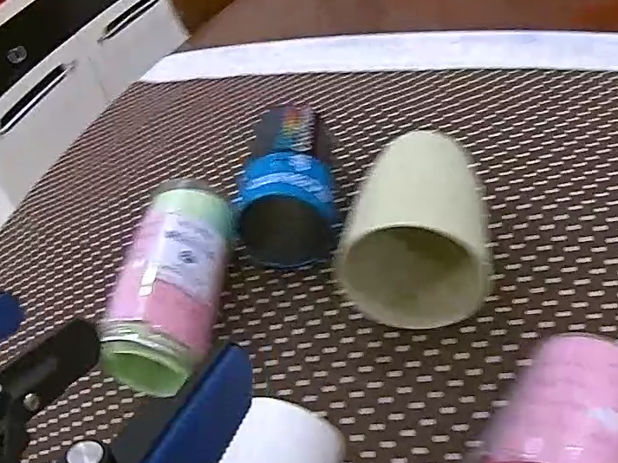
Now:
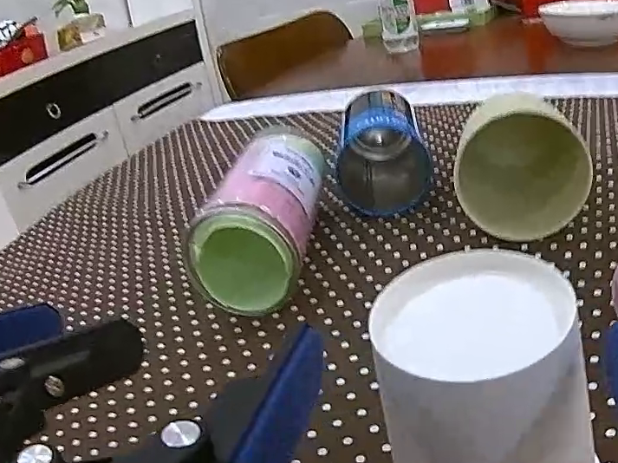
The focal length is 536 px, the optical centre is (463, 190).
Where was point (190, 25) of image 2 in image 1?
out of view
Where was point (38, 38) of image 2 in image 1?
out of view
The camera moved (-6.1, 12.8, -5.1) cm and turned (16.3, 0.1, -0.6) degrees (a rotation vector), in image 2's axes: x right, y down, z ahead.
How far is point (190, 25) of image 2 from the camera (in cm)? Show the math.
In image 1: out of view, so can't triangulate
Estimated depth ≈ 150.9 cm
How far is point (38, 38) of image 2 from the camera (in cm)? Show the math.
In image 1: out of view, so can't triangulate
Estimated depth ≈ 102.1 cm
